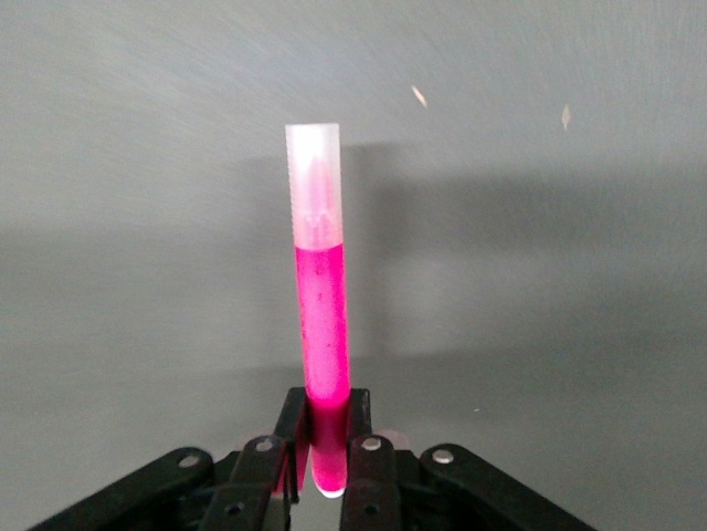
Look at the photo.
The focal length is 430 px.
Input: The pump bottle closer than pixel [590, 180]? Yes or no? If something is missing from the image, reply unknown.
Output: unknown
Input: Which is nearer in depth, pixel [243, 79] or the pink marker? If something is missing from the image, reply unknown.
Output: pink marker
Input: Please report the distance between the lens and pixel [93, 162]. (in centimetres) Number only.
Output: 17.0
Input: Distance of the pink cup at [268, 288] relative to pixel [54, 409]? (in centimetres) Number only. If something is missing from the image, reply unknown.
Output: unknown
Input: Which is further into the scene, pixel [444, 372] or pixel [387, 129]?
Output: pixel [444, 372]
